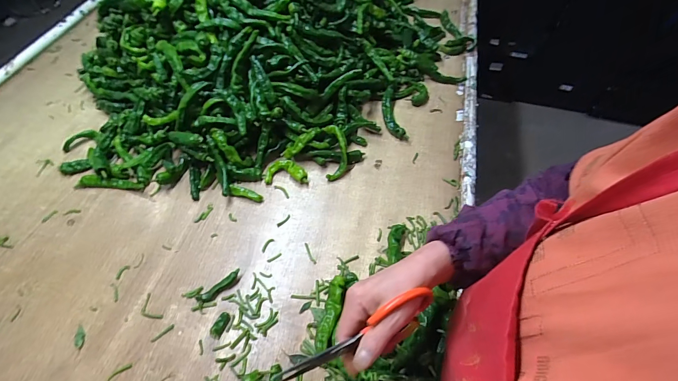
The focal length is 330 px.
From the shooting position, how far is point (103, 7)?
818 millimetres

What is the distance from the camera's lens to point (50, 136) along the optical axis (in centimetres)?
76.9

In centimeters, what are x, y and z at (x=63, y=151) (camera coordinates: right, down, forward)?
(-62.2, -8.7, 73.5)

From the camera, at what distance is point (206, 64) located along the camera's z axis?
0.671 m

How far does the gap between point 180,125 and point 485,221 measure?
0.602 meters

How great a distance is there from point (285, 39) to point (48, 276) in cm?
63.1

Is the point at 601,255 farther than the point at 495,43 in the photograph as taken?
No

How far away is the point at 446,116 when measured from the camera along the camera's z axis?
80.0cm

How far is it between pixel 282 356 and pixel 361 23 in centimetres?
74.9

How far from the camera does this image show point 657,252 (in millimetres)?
194

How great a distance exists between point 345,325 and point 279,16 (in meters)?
0.629

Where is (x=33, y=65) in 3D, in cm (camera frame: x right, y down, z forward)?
(-89.0, -36.3, 94.5)

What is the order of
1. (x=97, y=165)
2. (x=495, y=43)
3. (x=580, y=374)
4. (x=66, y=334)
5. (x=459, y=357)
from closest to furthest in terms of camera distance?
(x=580, y=374), (x=459, y=357), (x=66, y=334), (x=97, y=165), (x=495, y=43)

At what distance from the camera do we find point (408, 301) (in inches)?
12.98

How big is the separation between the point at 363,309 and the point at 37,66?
1187mm

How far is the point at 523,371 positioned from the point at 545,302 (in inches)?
2.20

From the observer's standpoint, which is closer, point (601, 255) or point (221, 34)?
point (601, 255)

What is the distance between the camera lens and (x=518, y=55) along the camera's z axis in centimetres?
180.4

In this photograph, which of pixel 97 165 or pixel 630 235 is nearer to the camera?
pixel 630 235

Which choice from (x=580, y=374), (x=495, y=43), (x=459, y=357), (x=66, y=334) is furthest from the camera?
(x=495, y=43)

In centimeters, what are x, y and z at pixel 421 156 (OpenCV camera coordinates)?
(17.9, -7.4, 72.1)

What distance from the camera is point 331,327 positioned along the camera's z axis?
1.625ft

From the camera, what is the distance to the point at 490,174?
70.76 inches
